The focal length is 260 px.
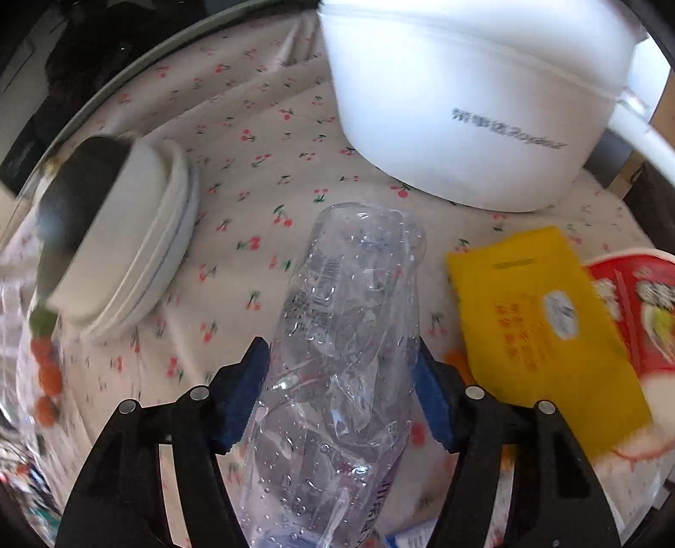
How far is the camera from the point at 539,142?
9.6 cm

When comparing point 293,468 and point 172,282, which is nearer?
point 293,468

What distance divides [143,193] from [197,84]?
167 millimetres

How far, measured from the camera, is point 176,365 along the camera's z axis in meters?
0.143

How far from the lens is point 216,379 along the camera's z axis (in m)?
0.083

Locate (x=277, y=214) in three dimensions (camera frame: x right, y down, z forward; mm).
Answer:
(-41, -41, 175)

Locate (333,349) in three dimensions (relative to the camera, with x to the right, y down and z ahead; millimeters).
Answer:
(-2, 32, 108)

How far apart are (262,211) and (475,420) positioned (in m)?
0.173

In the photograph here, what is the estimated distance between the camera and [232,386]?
8.0cm

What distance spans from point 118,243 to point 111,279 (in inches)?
0.90

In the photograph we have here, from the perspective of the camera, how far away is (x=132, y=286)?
125 millimetres

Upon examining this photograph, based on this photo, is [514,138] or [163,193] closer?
[514,138]

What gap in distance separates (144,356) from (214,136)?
8.67 inches

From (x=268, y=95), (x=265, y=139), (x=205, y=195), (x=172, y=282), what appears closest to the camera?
(x=172, y=282)

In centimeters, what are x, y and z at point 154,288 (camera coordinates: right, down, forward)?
(-12.0, 0.9, 14.3)

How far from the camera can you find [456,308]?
135 mm

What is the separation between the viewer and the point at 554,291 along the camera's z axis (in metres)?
0.095

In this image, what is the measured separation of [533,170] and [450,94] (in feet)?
0.231

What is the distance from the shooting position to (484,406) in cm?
6.7

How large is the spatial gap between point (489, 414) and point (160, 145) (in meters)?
0.251

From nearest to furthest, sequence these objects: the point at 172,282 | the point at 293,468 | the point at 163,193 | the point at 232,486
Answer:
the point at 293,468, the point at 232,486, the point at 163,193, the point at 172,282

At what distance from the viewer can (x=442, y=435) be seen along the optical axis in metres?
0.070

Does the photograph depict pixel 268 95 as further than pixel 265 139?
Yes
